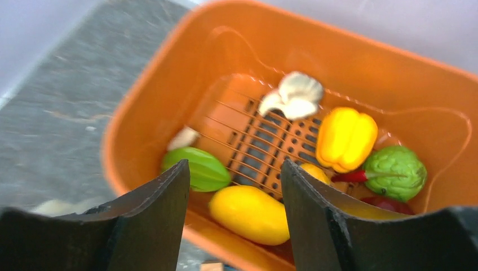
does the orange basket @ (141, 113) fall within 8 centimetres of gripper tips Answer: nope
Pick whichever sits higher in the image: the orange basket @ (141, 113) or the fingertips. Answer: the orange basket @ (141, 113)
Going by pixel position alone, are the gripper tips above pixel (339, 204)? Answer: yep
